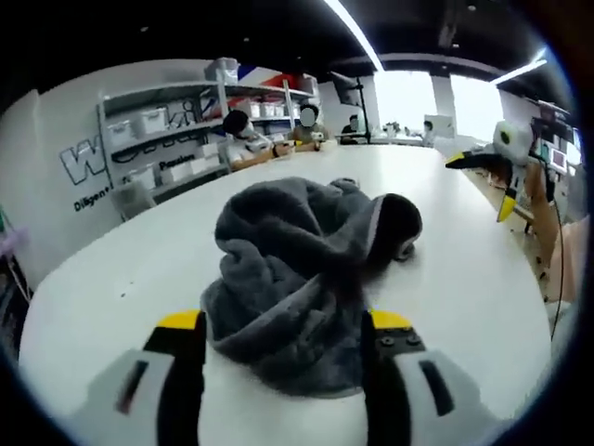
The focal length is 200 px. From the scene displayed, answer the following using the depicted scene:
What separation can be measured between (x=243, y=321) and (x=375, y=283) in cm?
15.1

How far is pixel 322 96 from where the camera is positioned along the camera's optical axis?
191.27 inches

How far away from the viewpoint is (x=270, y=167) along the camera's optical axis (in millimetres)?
1031

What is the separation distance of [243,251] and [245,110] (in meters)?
3.01

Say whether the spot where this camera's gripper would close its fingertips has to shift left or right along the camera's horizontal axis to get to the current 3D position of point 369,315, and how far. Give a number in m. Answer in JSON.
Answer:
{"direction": "right", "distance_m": 0.047}

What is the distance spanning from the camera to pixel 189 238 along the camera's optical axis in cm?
38.9

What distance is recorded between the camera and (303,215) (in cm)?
22.5

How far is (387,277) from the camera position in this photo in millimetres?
209

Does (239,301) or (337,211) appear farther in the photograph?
(337,211)

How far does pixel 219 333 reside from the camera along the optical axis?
0.466 feet

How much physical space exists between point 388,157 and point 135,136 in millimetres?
2273

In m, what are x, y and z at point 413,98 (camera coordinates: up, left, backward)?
(3.399, -3.305, -3.702)

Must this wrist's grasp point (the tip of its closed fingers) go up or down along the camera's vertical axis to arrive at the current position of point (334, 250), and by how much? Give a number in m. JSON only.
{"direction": "up", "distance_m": 0.024}

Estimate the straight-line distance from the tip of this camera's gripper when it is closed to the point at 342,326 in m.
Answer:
0.07

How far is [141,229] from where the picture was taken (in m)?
0.51

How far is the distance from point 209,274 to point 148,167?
199.0 cm

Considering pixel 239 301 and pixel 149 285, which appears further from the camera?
pixel 149 285

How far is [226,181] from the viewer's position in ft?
2.95

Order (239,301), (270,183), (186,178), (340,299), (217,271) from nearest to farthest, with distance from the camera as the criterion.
(239,301) → (340,299) → (270,183) → (217,271) → (186,178)

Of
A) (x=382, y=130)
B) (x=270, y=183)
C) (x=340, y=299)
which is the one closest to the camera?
(x=340, y=299)

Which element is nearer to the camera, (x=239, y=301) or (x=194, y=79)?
(x=239, y=301)

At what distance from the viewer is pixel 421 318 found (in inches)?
5.71

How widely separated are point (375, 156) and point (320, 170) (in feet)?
1.36

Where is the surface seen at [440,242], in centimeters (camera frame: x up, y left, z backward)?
(-3.0, -23.2, -23.9)

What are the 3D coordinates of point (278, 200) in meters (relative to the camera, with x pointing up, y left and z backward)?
(0.027, 0.015, -0.226)

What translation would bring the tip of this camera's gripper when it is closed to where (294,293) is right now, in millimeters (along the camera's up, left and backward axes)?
(-3, -5, -21)

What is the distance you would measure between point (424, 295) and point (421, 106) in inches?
229.87
